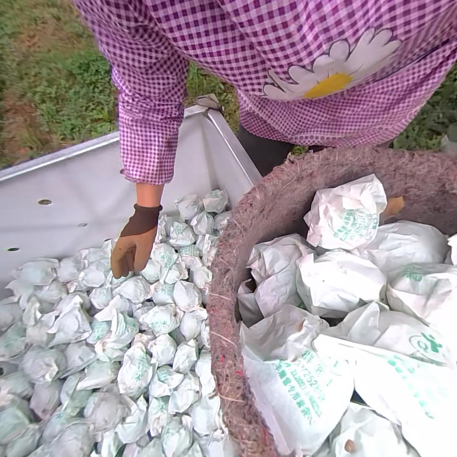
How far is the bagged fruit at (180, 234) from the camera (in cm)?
88.5
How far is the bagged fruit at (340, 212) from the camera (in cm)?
26.7
